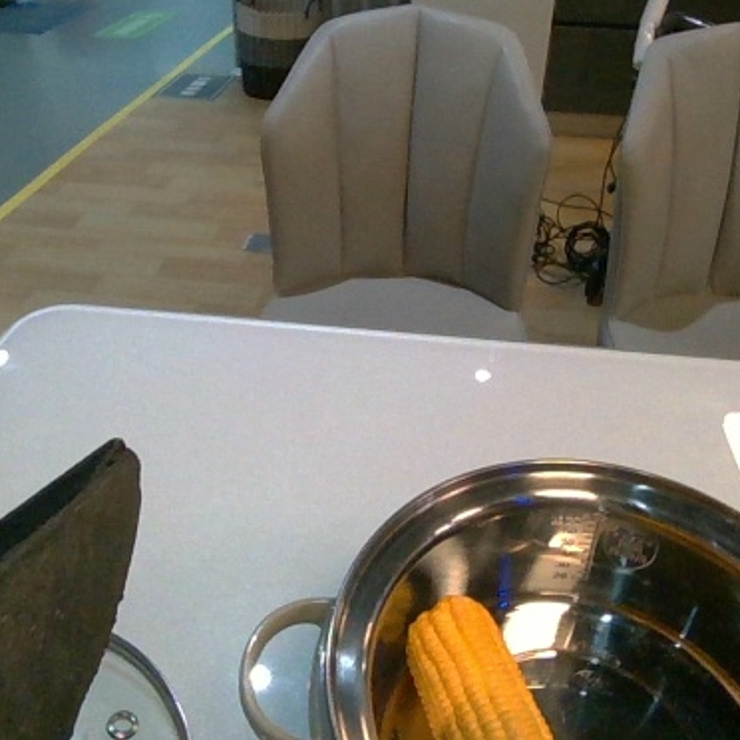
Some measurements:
Relative to my fingers, the corn near (486, 723) is on my right.
To be level with the corn near (486, 723), the gripper must still advance 121 millimetres.
In the wrist view, the vertical jog that puts the tool tip in line with the corn near (486, 723) is 244 millimetres down.
